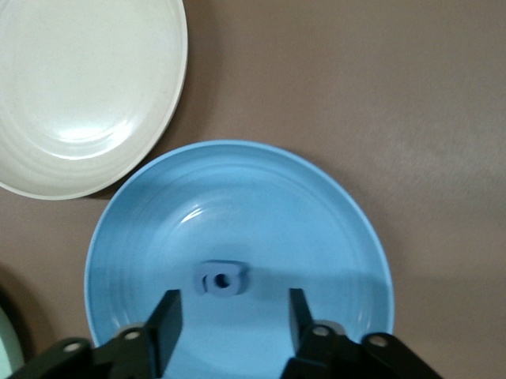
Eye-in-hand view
> How far across, left or right, is the blue plate at (250, 203) from the jaws?
right 8 mm
> 110 mm forward along the gripper axis — would that still leave it short of the blue plate at (250, 203)?
Options: Yes | No
No
